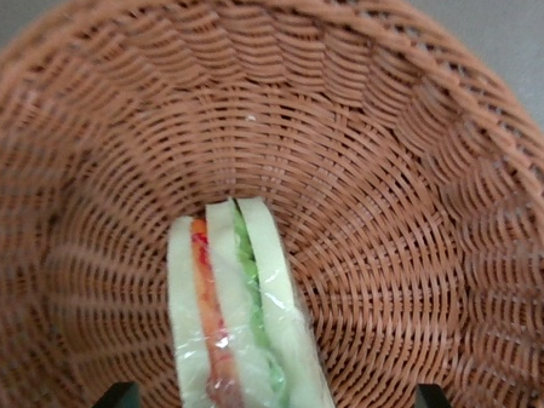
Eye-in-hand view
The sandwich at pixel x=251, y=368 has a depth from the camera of 0.167 m.
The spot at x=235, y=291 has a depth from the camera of 0.186 m.
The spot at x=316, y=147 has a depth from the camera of 0.223 m.
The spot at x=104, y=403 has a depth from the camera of 0.133 m.
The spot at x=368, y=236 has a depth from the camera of 0.221 m.
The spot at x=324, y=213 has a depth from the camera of 0.223 m.
